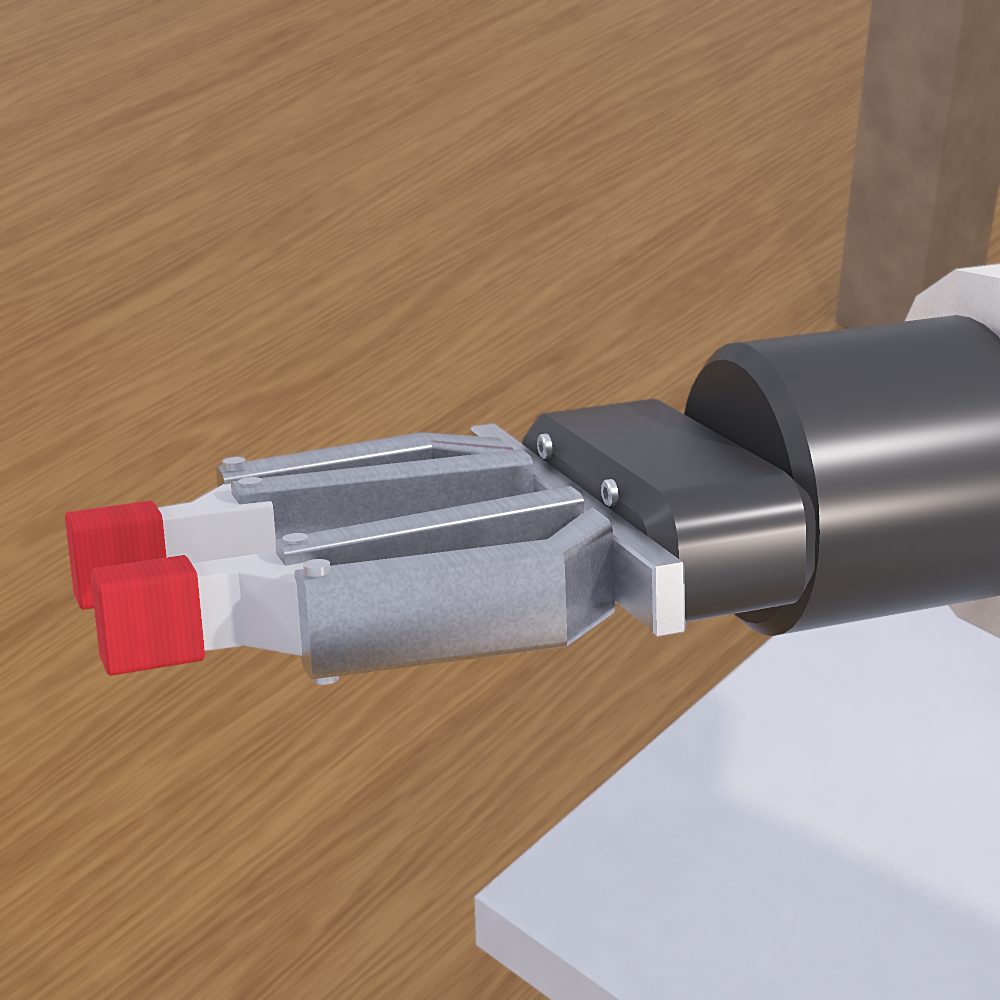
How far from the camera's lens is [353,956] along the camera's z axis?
142.0 cm

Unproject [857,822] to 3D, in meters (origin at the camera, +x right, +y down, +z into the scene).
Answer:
(0.125, 0.112, 0.678)

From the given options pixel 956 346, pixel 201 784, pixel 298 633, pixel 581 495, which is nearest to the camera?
pixel 298 633

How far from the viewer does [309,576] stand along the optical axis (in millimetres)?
322

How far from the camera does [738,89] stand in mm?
2453

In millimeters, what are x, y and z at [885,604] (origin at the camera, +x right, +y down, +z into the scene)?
(75, 20, 378)

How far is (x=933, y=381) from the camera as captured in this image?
37.1cm

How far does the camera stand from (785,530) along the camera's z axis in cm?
34.7

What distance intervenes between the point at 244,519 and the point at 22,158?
208.5cm

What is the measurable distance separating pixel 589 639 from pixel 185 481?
1.439 ft

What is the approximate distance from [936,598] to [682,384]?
159.0 centimetres

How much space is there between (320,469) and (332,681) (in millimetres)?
71

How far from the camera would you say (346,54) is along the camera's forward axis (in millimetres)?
2543

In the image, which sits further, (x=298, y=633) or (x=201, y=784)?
(x=201, y=784)

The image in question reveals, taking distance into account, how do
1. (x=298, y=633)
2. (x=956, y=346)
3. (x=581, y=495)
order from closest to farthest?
1. (x=298, y=633)
2. (x=581, y=495)
3. (x=956, y=346)

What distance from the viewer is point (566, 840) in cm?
67.3

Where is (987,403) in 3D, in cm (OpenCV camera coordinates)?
(9.3, -1.8, 37.1)

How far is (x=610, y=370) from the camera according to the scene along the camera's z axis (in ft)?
6.512

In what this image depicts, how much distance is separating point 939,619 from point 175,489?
118.9cm

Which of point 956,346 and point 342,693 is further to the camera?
point 342,693

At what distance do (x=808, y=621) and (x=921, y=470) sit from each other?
3.6 centimetres

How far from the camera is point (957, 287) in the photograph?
400 mm
